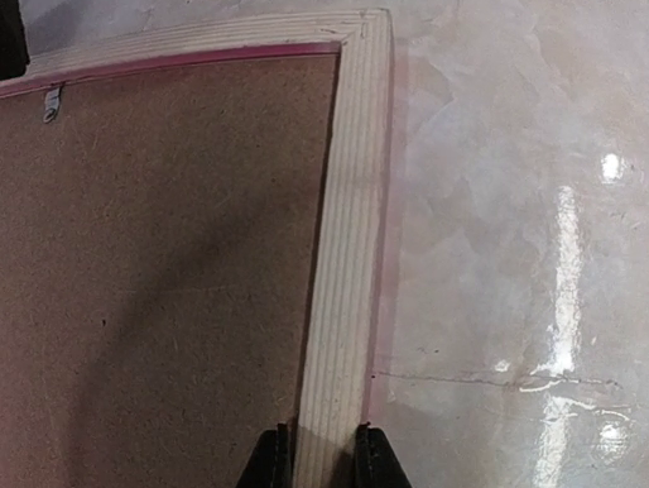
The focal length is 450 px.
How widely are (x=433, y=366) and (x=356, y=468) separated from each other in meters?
0.039

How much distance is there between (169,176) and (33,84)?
9.2 cm

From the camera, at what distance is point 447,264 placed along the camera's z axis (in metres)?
0.119

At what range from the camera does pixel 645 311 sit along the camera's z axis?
0.104 metres

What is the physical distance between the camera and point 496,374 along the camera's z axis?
10.9 cm

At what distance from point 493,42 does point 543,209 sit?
62 millimetres

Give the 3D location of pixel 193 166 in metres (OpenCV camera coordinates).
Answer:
(-0.040, -0.024, 0.133)

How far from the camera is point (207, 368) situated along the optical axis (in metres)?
0.117

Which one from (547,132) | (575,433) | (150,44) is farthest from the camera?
(150,44)

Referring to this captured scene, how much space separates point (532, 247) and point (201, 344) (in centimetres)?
9.6

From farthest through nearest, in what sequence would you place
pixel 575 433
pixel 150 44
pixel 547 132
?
pixel 150 44
pixel 547 132
pixel 575 433

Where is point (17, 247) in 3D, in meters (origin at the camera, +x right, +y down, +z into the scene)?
(-0.113, 0.002, 0.137)

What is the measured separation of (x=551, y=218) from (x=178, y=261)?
4.28 inches

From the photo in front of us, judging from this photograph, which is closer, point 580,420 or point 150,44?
point 580,420

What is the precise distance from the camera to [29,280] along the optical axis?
0.437ft

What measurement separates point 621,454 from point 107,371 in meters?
0.151

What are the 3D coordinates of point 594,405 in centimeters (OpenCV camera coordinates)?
(7.3, 4.4, 10.1)

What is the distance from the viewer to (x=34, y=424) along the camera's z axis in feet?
0.393

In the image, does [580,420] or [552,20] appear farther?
[552,20]

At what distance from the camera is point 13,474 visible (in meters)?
0.117

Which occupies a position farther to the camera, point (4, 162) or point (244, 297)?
point (4, 162)

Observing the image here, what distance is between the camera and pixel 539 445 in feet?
0.332

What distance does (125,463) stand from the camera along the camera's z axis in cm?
11.3
